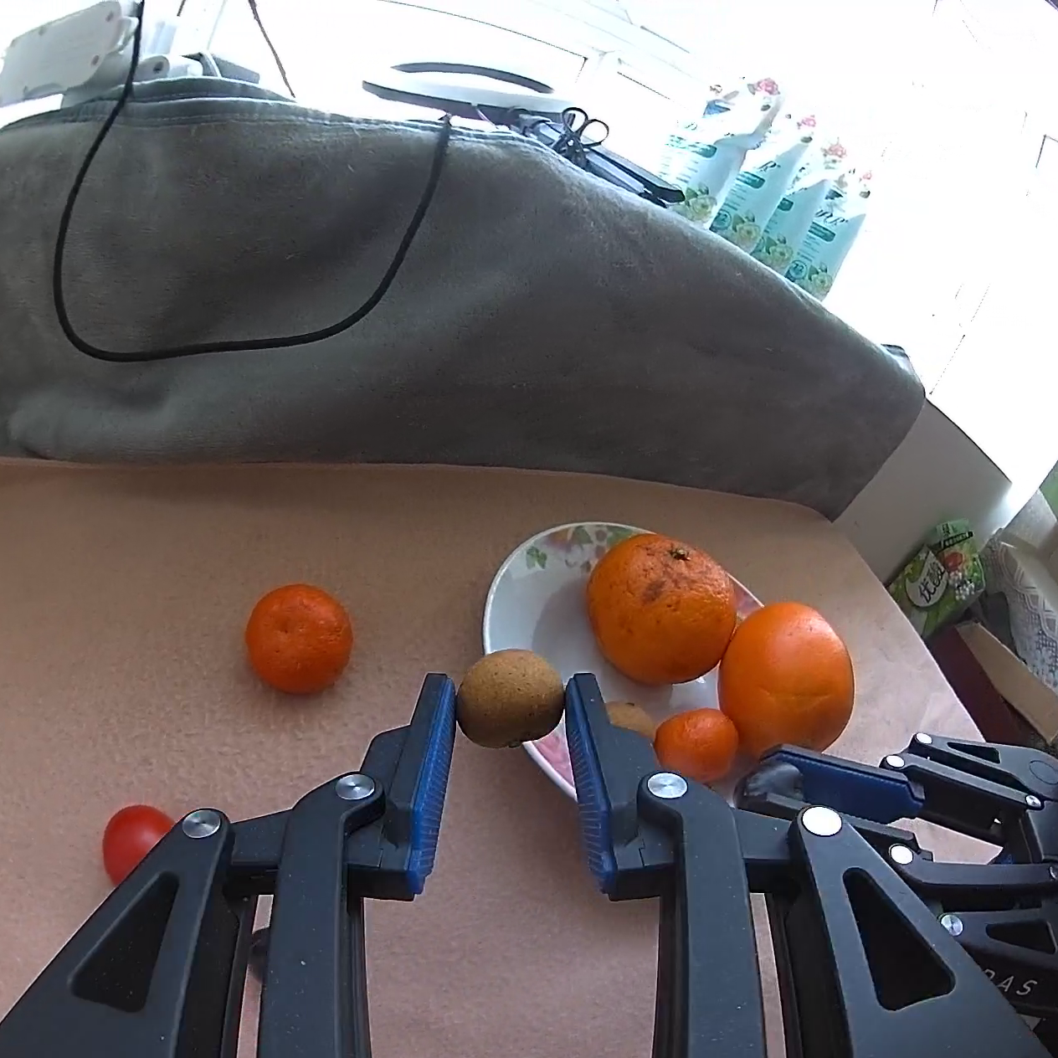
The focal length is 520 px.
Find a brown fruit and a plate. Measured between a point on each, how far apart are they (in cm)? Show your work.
Brown fruit: at (509, 696), depth ≈ 11.5 cm
Plate: at (521, 599), depth ≈ 22.4 cm
Difference across the image ≈ 1.4 cm
Depth difference = 22.4 − 11.5 = 10.9 cm
Distance = √(difference across the image² + depth difference²) = √(1.4² + 10.9²) = 11.0 cm
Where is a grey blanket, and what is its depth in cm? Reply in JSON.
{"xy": [436, 293], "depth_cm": 21.0}
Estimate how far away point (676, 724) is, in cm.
19.1
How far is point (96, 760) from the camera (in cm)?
12.7
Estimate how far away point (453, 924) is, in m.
0.14
